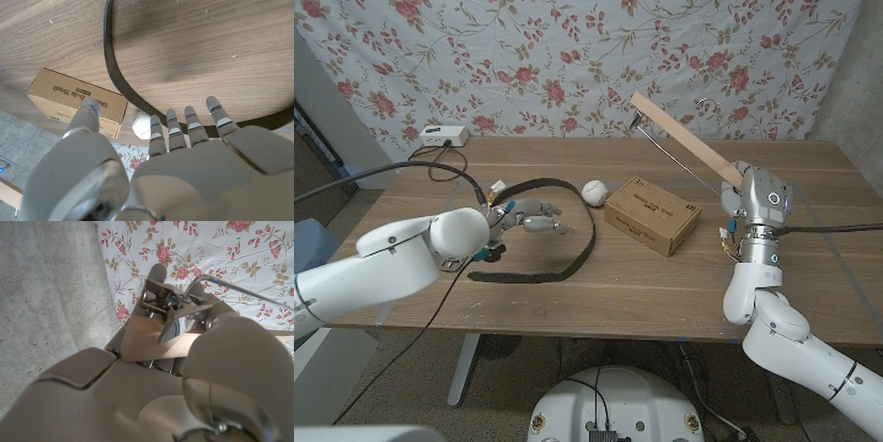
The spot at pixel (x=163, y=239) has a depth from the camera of 55 cm.
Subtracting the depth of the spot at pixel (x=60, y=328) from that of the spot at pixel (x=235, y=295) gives -10 cm.
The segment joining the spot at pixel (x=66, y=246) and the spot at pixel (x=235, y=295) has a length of 72 cm.
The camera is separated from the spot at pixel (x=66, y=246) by 61 cm.
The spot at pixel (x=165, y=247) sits 56 cm from the camera.
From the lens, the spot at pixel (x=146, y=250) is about 60 cm away.
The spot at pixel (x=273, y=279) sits 46 cm from the camera.
